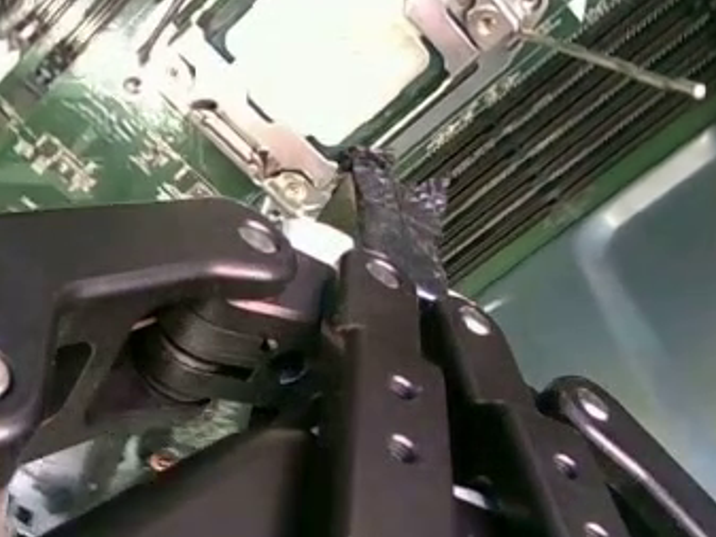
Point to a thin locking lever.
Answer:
[612,60]

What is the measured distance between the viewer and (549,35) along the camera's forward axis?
0.229m

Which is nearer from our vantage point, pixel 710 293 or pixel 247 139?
pixel 710 293

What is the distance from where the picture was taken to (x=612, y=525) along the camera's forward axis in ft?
0.288

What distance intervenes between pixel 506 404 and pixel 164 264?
0.143 feet

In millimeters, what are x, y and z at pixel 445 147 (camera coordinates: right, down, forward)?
(24, -34, 242)

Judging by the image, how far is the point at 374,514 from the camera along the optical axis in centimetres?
7.2

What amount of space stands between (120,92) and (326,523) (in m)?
0.186

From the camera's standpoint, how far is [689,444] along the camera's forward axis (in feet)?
0.590

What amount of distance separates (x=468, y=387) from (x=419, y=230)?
0.153ft

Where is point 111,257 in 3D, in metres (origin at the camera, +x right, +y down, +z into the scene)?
(-0.028, -0.001, 0.093)

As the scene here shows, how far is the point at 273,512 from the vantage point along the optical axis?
0.253 feet

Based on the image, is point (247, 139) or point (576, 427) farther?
point (247, 139)

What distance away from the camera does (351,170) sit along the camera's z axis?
161 millimetres

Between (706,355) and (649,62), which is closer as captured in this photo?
(706,355)

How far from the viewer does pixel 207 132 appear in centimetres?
23.3

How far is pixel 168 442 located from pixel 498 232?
0.133 meters

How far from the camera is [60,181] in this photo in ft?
0.801
